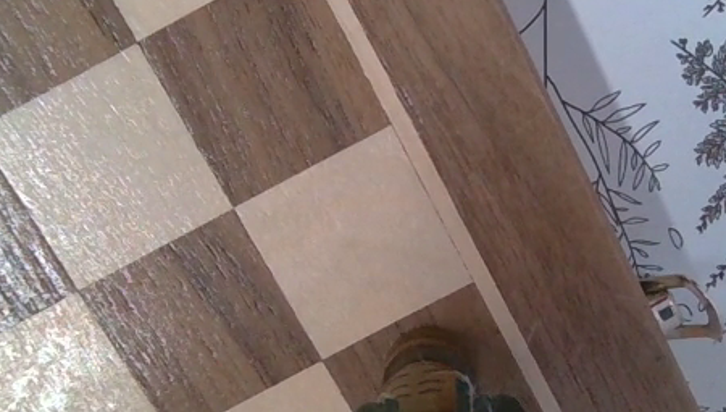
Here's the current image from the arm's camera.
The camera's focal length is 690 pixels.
How far away from the viewer does the surface at [707, 184] sit (inches)?
About 5.5 inches
Quick one: the surface at [500, 7] or the surface at [699, 7], which is farther out from the camera?
The surface at [699, 7]
Please tell me the depth of the surface at [154, 50] as seen from the camera. (Unit: inches)
About 4.5 inches
Camera-to-surface at [50, 330] range (inches)?
About 4.8 inches
Estimate the distance between the camera and the surface at [709, 320]. (Unit: inches)
About 5.0 inches
Please give distance of the surface at [707, 184] from the surface at [154, 50]. (Unit: inches)
About 4.4 inches
Give me the depth of the surface at [323, 204]. (Unit: inches)
About 4.6 inches
How far is the surface at [709, 320] to the surface at [500, 7] (inches)?
About 2.8 inches
